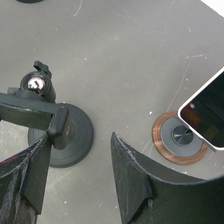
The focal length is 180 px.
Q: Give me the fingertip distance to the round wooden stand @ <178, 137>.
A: Roughly 222 millimetres
